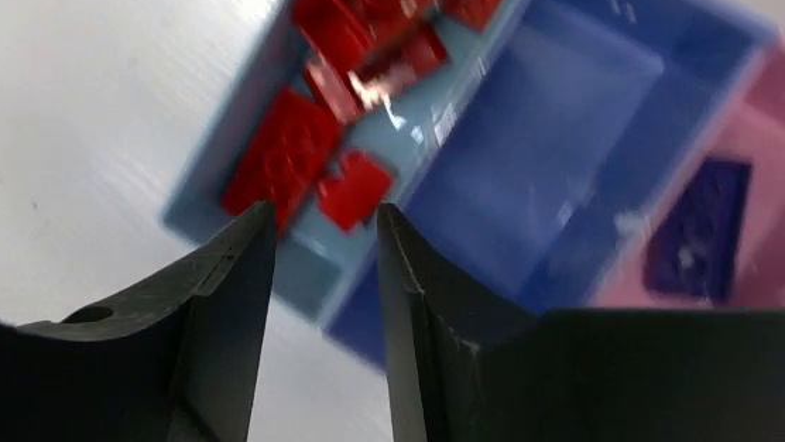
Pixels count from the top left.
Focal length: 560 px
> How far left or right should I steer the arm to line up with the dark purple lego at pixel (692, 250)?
0.153 m right
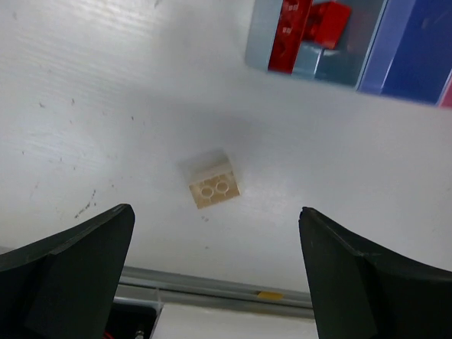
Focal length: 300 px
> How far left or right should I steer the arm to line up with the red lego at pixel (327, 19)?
0.085 m right
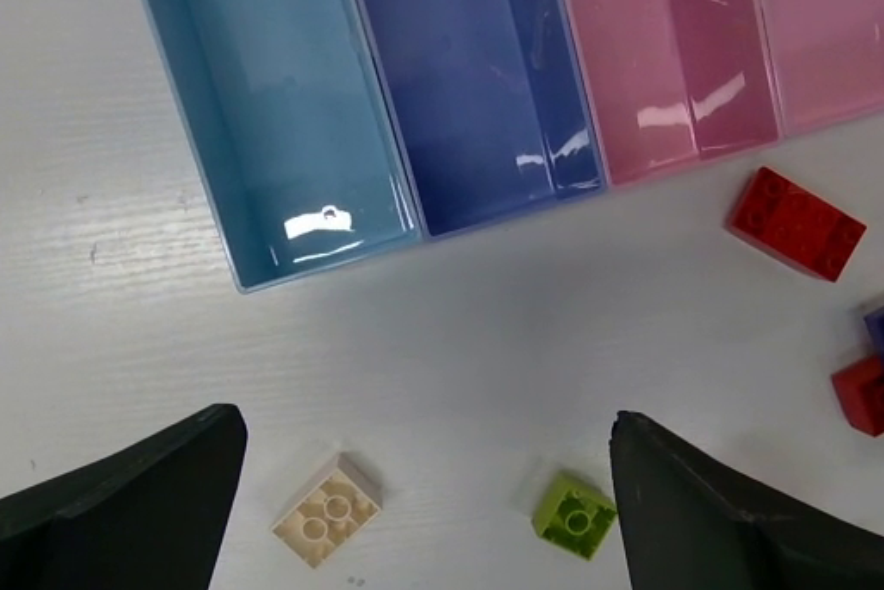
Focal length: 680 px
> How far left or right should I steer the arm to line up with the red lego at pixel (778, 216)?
0.166 m right
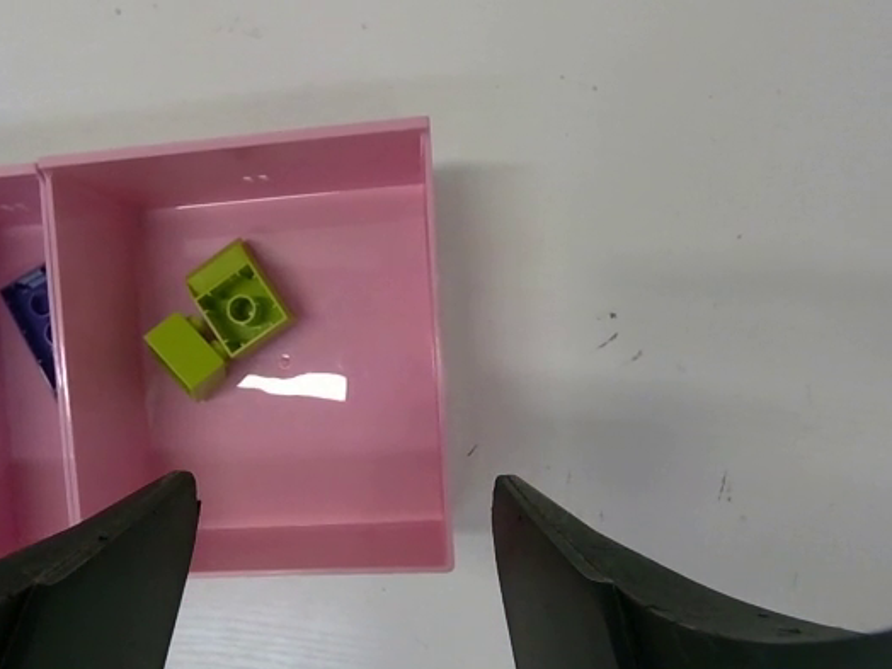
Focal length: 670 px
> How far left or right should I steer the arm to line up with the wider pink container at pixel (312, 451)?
0.021 m left
